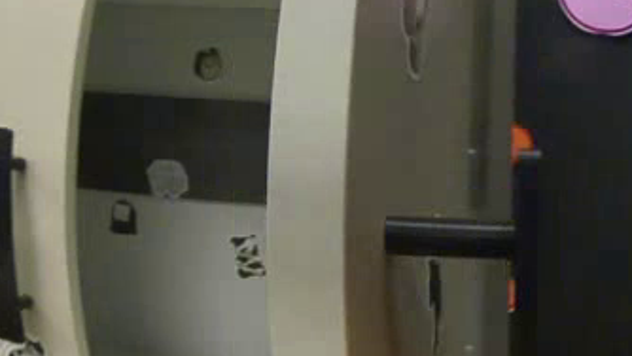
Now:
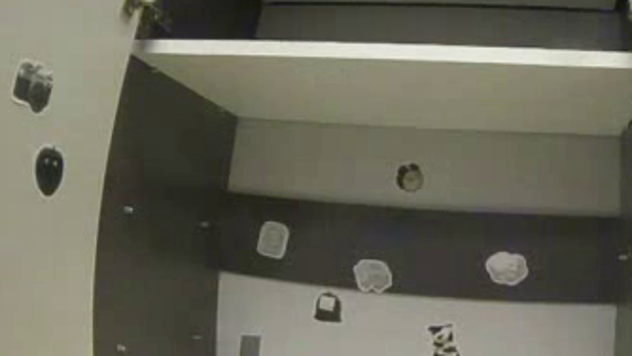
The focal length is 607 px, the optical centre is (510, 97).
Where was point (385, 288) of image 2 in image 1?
[180, 194]
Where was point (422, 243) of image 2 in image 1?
[218, 143]
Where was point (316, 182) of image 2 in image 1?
[108, 77]
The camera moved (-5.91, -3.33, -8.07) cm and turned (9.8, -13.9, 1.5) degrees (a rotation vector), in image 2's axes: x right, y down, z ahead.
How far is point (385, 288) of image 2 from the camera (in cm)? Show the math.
In image 1: (180, 194)
Lens distortion: too large to triangulate
Estimated depth ≈ 74.7 cm
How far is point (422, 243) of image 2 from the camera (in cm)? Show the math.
In image 1: (218, 143)
Lens distortion: too large to triangulate
Estimated depth ≈ 77.0 cm
